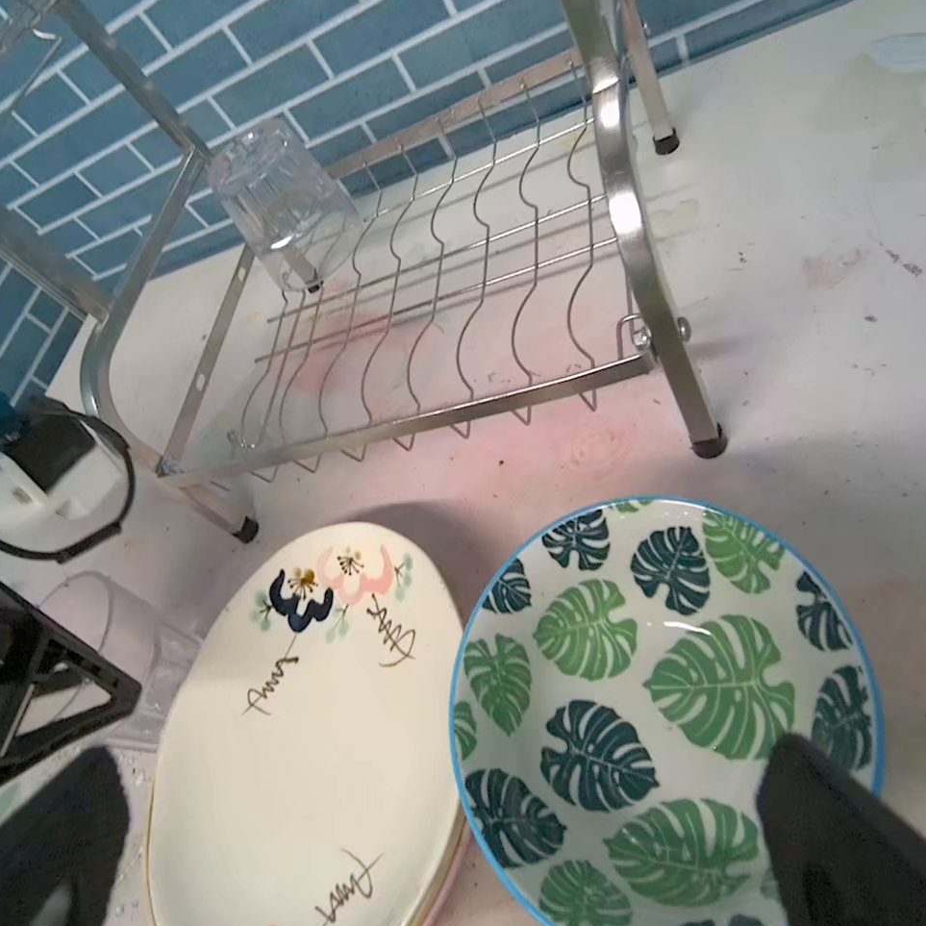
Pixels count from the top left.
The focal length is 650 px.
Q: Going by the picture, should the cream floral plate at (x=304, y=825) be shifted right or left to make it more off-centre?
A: left
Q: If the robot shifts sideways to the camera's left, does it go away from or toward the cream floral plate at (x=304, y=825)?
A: toward
